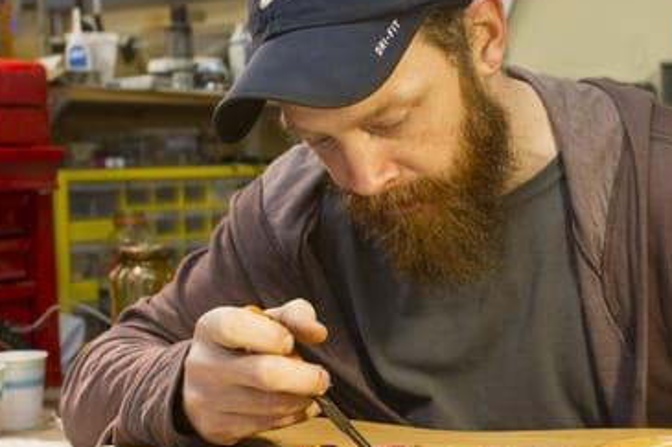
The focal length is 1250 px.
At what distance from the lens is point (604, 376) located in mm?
1214

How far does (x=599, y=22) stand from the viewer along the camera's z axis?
2.88 meters

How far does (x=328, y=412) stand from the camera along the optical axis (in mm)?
1049

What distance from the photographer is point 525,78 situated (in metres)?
1.37

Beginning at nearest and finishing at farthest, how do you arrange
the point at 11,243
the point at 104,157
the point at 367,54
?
the point at 367,54
the point at 11,243
the point at 104,157

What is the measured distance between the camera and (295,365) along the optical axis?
1018 mm

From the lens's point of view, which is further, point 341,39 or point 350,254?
point 350,254

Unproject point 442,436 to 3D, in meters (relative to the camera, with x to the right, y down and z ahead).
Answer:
(0.10, 0.19, 1.11)

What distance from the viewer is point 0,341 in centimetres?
172

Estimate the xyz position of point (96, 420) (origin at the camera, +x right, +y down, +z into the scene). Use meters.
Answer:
(-0.24, 0.19, 1.24)

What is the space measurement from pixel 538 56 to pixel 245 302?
177 centimetres

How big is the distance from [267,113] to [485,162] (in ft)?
4.82

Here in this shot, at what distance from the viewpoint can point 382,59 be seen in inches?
43.6

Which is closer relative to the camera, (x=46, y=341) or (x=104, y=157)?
(x=46, y=341)

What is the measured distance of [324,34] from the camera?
1116 mm

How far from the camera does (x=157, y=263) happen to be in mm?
1837

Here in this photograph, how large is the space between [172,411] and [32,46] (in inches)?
72.8

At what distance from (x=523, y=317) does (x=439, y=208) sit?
0.49ft

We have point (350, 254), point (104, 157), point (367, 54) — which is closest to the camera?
point (367, 54)

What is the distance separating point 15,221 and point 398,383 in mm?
730

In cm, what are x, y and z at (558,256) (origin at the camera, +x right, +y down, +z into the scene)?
(23, 3, 127)

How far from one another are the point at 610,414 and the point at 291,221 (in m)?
0.39

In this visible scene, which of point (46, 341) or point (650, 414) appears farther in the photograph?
point (46, 341)
